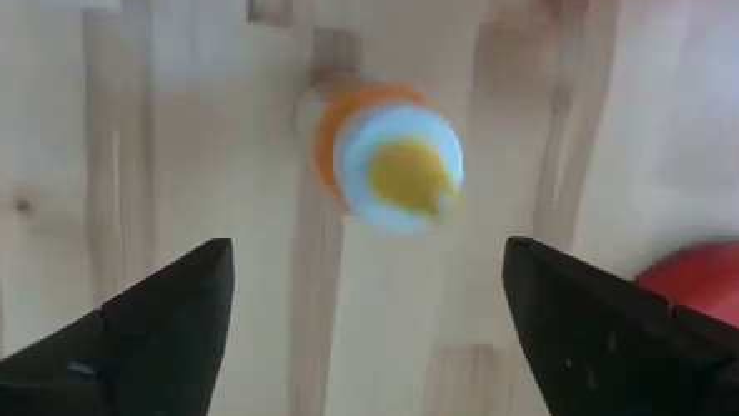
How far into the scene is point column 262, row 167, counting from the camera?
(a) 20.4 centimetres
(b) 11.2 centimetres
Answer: a
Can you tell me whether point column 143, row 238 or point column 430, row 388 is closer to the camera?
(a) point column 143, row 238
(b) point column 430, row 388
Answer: a
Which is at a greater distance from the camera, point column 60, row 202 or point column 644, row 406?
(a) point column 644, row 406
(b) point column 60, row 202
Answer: b
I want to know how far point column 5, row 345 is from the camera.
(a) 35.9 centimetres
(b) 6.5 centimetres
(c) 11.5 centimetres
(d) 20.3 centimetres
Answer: d
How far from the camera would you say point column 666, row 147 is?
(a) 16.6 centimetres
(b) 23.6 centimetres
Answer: b
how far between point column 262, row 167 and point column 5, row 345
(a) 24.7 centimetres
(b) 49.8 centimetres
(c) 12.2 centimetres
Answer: c
